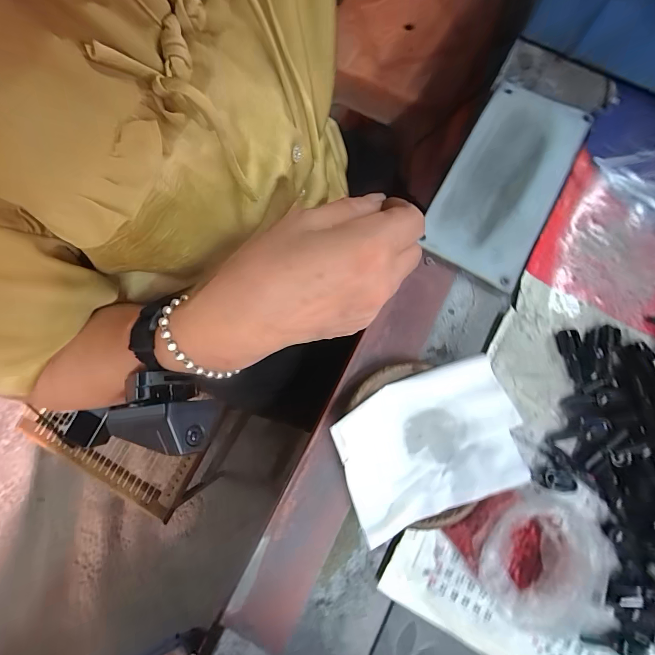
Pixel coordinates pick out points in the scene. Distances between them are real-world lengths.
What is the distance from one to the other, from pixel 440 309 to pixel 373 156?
45.3 cm

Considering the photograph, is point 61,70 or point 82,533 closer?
point 61,70

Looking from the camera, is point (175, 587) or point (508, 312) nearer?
point (508, 312)

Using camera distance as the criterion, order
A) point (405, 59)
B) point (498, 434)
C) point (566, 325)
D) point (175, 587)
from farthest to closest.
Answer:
point (175, 587)
point (405, 59)
point (566, 325)
point (498, 434)

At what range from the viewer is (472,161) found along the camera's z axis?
304 mm

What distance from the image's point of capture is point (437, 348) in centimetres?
27.2

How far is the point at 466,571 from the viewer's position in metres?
0.235

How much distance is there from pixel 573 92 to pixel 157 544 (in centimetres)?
116.7

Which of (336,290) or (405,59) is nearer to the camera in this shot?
(336,290)

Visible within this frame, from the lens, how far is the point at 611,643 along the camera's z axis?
0.221 m

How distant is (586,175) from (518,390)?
0.215 meters

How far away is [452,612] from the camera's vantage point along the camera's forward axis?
0.230 meters

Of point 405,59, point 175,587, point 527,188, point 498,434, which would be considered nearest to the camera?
point 498,434

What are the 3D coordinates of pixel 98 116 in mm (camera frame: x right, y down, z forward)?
(-105, -96, 148)

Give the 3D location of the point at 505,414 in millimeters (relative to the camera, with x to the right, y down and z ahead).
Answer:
(131, 64, 236)

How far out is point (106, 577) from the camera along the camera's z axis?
2.654 ft

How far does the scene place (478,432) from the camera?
0.241m

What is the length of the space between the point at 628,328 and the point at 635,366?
0.037 m

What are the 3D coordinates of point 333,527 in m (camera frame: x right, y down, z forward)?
(0.004, 0.148, 0.240)

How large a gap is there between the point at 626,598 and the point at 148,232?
398mm

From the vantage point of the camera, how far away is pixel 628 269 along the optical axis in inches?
11.30

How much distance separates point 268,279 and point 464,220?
0.212 meters

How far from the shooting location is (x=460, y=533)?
230 millimetres
